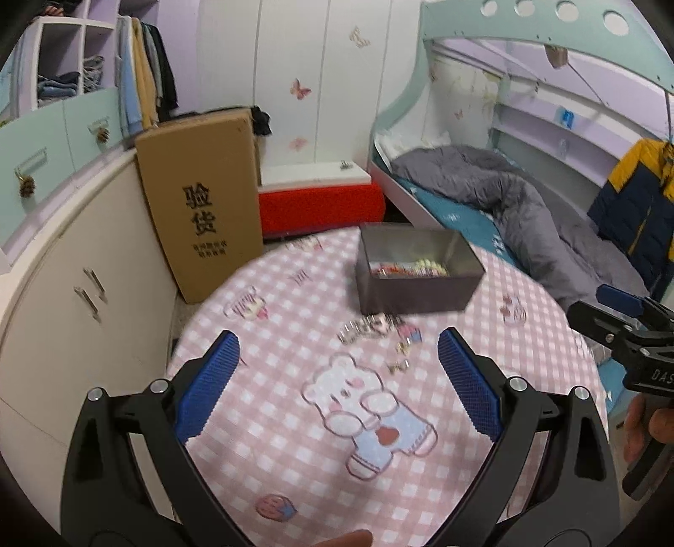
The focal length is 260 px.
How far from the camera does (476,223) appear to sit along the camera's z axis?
3.531ft

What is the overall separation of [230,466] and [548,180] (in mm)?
2201

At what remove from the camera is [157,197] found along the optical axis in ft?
2.56

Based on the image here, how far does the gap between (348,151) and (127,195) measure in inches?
53.37

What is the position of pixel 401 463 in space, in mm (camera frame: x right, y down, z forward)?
(54, 175, 167)

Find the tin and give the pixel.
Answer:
(415,269)

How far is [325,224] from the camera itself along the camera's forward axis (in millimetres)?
1527

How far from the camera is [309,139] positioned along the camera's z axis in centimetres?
151.4

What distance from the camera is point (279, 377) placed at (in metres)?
0.23

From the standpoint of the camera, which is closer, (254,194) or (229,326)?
(229,326)

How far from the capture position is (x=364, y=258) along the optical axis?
291 mm

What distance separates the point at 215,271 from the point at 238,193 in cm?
38.7

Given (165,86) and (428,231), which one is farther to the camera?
(165,86)

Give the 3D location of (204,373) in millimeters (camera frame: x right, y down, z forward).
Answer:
(-46, 39, 75)

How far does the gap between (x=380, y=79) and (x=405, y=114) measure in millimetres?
312

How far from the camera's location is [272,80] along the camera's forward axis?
3.939 ft

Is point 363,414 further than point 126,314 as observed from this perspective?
No

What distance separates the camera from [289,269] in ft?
1.14
